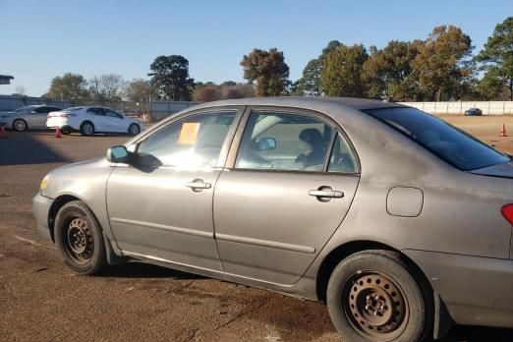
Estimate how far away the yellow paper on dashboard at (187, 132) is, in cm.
421.9
